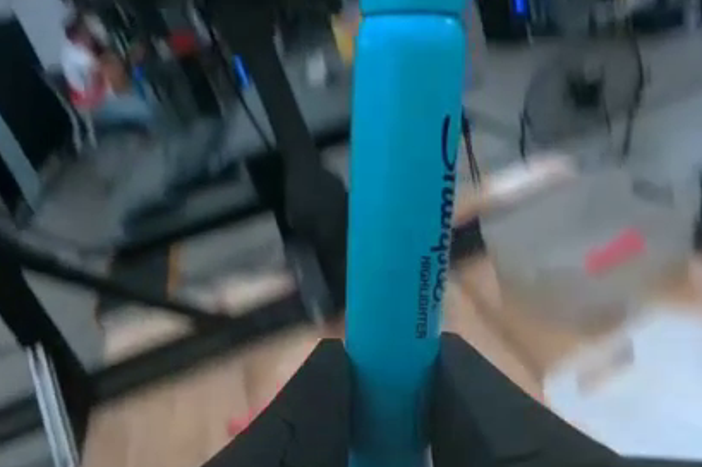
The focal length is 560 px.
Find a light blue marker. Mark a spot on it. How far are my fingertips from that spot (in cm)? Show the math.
Where the fingertips would meet: at (379, 361), depth ≈ 10.9 cm
Light blue marker: at (409, 45), depth ≈ 8.2 cm
Forward = object depth − fingertip depth = 8.2 − 10.9 = -2.7 cm
Right of the fingertips ≈ 0.2 cm
Down from the fingertips ≈ -5.1 cm
Total distance = √(forward² + right² + down²) = √((-2.7)² + 0.2² + (-5.1)²) = 5.8 cm
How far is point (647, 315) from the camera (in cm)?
54.5
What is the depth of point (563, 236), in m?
0.662
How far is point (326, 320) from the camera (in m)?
0.697
